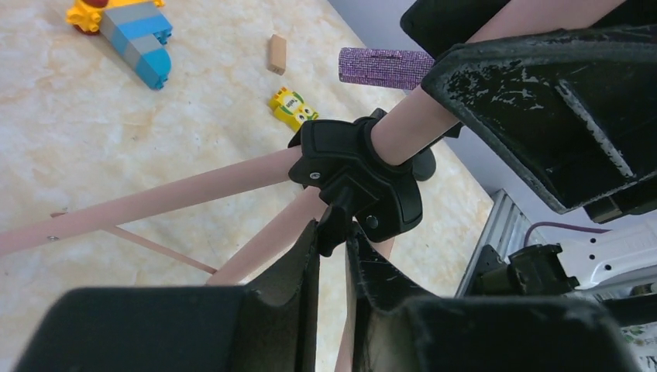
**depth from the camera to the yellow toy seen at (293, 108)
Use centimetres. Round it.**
Approximately 50 cm

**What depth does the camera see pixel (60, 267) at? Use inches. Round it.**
Approximately 11 in

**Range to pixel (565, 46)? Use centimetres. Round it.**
Approximately 8 cm

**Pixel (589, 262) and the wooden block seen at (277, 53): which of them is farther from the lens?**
The wooden block seen at (277, 53)

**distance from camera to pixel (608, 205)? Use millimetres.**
Approximately 120 mm

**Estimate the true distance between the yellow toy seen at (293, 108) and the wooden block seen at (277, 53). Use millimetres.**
Approximately 118 mm

